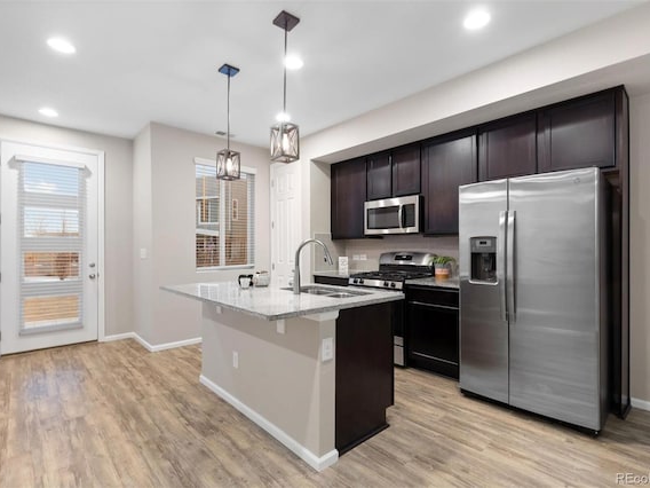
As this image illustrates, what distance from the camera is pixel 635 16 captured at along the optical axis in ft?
7.32

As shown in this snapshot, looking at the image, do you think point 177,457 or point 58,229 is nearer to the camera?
point 177,457

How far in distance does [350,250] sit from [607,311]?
122 inches

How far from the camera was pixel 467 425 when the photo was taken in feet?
8.25

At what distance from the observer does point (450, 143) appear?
3.66 meters

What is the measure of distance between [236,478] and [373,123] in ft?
11.3

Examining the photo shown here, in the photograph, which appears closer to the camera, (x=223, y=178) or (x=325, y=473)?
(x=325, y=473)

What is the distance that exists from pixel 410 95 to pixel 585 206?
1.91 metres

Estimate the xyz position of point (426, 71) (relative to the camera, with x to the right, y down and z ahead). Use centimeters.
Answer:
(87, -148, 304)

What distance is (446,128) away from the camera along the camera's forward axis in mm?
3549

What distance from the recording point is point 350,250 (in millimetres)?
5130

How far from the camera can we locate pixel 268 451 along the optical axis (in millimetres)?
2198

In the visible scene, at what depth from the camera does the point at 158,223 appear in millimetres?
4380

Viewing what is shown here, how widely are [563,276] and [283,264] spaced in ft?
11.8

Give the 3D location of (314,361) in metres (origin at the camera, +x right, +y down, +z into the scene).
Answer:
(-0.06, 0.68, 2.07)

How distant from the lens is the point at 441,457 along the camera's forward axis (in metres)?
2.14

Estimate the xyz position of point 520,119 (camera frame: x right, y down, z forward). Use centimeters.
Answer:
(172, -109, 312)

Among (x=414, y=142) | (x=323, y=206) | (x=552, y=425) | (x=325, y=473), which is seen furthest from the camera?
(x=323, y=206)

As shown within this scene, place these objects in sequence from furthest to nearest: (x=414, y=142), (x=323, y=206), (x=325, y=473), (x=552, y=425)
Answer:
(x=323, y=206) > (x=414, y=142) > (x=552, y=425) > (x=325, y=473)

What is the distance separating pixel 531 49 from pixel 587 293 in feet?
6.00

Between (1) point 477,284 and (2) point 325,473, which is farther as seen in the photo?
(1) point 477,284

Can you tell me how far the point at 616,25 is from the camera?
7.55 ft

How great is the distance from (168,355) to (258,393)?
2.10 m
